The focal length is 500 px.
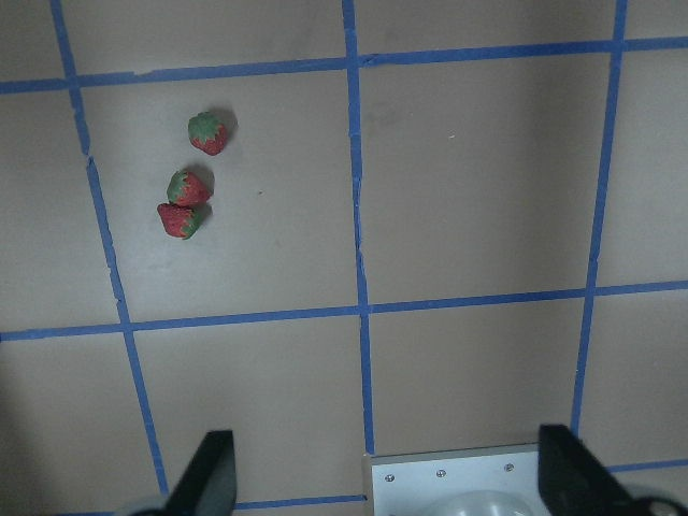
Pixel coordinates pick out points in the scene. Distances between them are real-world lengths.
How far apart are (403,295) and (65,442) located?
1.344 feet

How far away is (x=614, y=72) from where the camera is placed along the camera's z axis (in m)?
0.449

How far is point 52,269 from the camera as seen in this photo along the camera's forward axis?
1.595 feet

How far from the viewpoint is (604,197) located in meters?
0.487

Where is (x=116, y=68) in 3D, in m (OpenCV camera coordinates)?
(-0.198, -0.166, 0.430)

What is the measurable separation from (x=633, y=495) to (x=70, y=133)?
743 millimetres

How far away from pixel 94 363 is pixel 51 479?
0.554ft

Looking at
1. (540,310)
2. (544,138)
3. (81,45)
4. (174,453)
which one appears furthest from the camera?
(174,453)

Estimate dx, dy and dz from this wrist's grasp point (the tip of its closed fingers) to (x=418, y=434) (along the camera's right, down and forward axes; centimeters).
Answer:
(7.1, 14.3, 41.0)

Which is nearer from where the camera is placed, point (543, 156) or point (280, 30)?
point (280, 30)

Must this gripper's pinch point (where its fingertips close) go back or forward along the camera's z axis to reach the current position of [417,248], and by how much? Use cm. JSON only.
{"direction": "forward", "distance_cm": 33.7}

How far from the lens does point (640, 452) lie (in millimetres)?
592

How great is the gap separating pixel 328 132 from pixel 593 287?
317mm

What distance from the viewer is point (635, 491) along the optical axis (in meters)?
0.611

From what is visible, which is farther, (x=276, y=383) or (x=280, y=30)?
(x=276, y=383)

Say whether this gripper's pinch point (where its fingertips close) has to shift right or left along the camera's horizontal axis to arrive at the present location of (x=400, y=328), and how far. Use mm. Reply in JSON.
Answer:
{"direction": "right", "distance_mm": 46}

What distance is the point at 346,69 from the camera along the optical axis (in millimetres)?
439

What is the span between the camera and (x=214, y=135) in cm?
42.6

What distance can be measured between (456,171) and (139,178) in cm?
29.6

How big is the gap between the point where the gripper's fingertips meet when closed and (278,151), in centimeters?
34.7

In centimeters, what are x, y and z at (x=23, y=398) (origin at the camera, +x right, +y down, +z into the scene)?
(-34.5, 14.8, 53.2)

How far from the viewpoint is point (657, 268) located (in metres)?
0.514

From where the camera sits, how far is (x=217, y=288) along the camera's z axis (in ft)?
1.646

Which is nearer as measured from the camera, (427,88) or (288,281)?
(427,88)

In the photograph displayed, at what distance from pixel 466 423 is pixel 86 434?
0.424 meters

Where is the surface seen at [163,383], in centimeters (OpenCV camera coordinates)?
(-19.4, 13.2, 53.4)

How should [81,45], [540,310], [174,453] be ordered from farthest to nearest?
1. [174,453]
2. [540,310]
3. [81,45]
